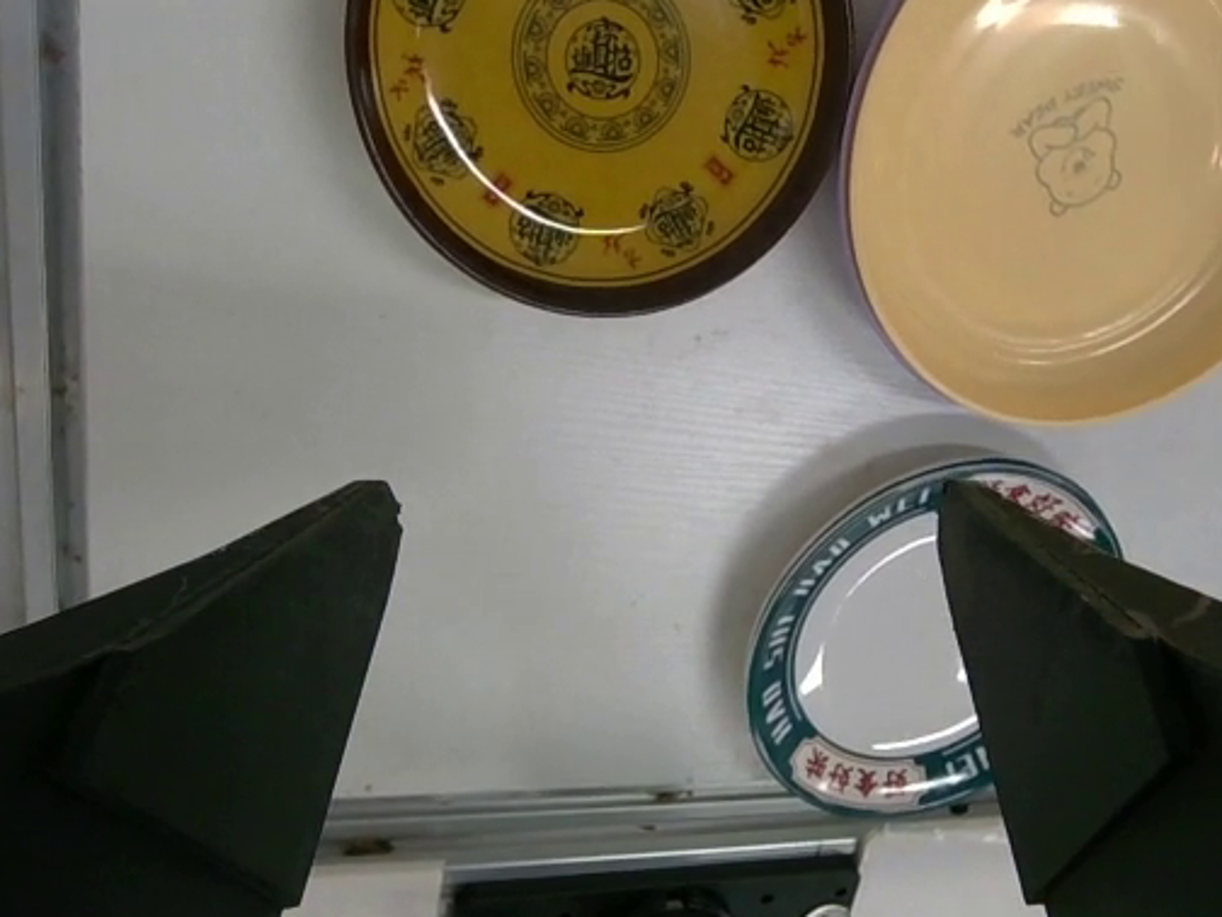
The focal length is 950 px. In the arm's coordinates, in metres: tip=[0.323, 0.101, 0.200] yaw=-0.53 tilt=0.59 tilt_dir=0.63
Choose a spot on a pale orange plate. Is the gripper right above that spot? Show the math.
Pale orange plate: at (1114, 103)
Going straight down, the gripper lands at: (545, 276)
Offset right in the image: about 0.216 m
Offset up in the image: about 0.045 m
Image right, in the arm's axes = (cos(yaw), sin(yaw)) = (cos(-0.53), sin(-0.53)) = (0.863, -0.506)
Image up, in the arm's axes = (-sin(yaw), cos(yaw)) = (0.506, 0.863)
Move = offset right * image right + offset up * image up = 0.216 * (0.863, -0.506) + 0.045 * (0.506, 0.863) = (0.209, -0.070) m
Goal = tip + move = (0.323, 0.101) + (0.209, -0.070) = (0.532, 0.031) m
Distance to move = sqrt(0.209^2 + (-0.070)^2) = 0.220 m
Lined up (within 0.02 m)? 0.220 >= 0.02, so no
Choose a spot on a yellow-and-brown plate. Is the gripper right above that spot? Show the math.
Yellow-and-brown plate: at (602, 13)
Going straight down, the gripper lands at: (545, 276)
Offset right in the image: about 0.023 m
Offset up in the image: about 0.076 m
Image right, in the arm's axes = (cos(yaw), sin(yaw)) = (cos(-0.53), sin(-0.53)) = (0.863, -0.506)
Image up, in the arm's axes = (-sin(yaw), cos(yaw)) = (0.506, 0.863)
Move = offset right * image right + offset up * image up = 0.023 * (0.863, -0.506) + 0.076 * (0.506, 0.863) = (0.058, 0.054) m
Goal = tip + move = (0.323, 0.101) + (0.058, 0.054) = (0.381, 0.155) m
Distance to move = sqrt(0.058^2 + 0.054^2) = 0.079 m
Lined up (within 0.02 m)? 0.079 >= 0.02, so no
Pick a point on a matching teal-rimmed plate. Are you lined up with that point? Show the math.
Matching teal-rimmed plate: at (861, 709)
Going straight down, the gripper lands at: (545, 276)
Offset right in the image: about 0.130 m
Offset up in the image: about -0.212 m
Image right, in the arm's axes = (cos(yaw), sin(yaw)) = (cos(-0.53), sin(-0.53)) = (0.863, -0.506)
Image up, in the arm's axes = (-sin(yaw), cos(yaw)) = (0.506, 0.863)
Move = offset right * image right + offset up * image up = 0.130 * (0.863, -0.506) + (-0.212) * (0.506, 0.863) = (0.005, -0.249) m
Goal = tip + move = (0.323, 0.101) + (0.005, -0.249) = (0.328, -0.148) m
Distance to move = sqrt(0.005^2 + (-0.249)^2) = 0.249 m
Lined up (within 0.02 m)? 0.249 >= 0.02, so no
